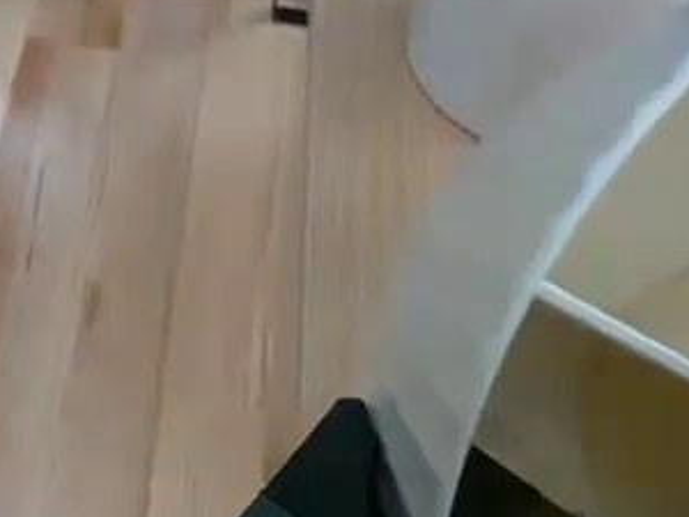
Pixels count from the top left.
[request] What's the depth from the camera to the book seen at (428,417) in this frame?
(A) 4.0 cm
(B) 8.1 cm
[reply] (B)
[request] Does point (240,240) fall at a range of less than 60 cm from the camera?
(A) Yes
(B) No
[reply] (A)
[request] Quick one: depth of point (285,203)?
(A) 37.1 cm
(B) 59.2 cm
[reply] (A)
